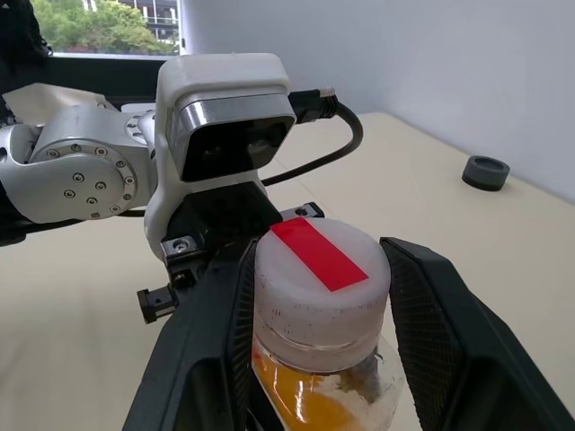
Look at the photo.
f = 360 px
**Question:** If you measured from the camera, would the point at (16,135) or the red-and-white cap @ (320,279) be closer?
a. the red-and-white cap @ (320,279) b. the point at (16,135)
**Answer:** a.

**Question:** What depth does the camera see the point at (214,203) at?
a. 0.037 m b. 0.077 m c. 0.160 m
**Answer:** c.

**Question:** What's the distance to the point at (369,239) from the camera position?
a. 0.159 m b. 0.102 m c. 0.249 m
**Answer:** b.

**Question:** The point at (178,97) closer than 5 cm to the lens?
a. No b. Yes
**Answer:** a.

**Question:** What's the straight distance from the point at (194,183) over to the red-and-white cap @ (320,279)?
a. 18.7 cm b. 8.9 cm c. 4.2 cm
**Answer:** b.

